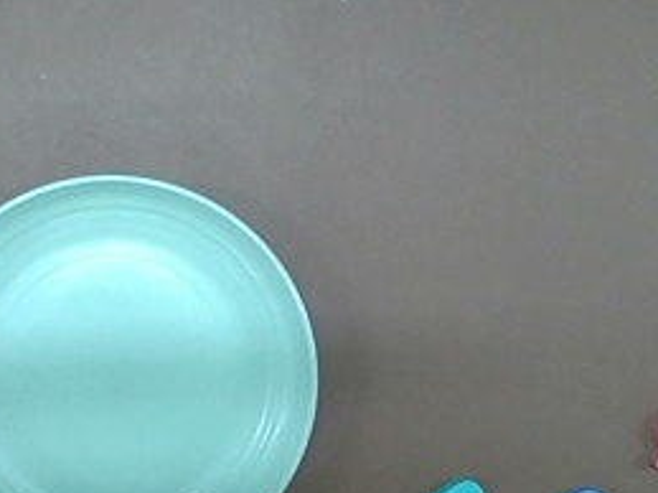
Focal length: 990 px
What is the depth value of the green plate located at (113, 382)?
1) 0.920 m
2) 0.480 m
2
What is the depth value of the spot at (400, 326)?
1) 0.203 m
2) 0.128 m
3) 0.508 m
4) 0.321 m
3
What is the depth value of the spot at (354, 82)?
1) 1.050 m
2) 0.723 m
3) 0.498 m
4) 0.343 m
3
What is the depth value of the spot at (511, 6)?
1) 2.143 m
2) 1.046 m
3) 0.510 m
3
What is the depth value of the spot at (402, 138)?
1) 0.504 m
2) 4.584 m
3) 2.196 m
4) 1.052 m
1
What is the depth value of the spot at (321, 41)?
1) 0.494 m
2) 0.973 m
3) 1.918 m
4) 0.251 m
1
